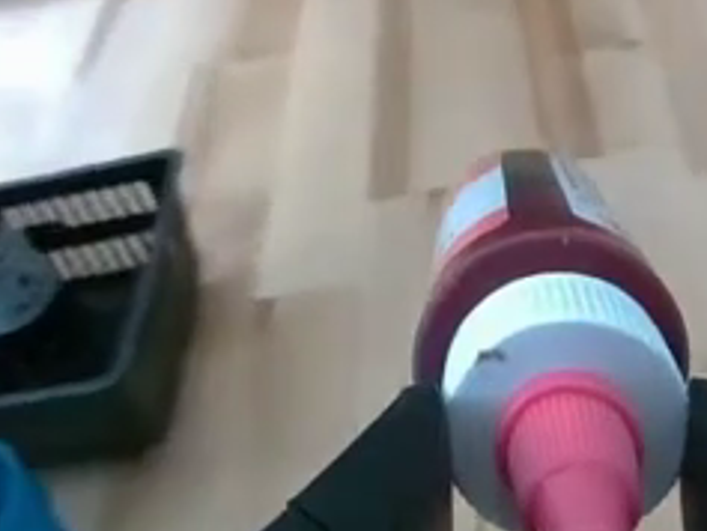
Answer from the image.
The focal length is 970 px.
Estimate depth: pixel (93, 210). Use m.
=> 0.395 m
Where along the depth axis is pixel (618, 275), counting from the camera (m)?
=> 0.109 m
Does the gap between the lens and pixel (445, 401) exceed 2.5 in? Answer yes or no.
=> yes
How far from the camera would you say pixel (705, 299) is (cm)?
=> 31.9 cm
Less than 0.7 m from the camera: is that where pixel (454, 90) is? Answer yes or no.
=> yes
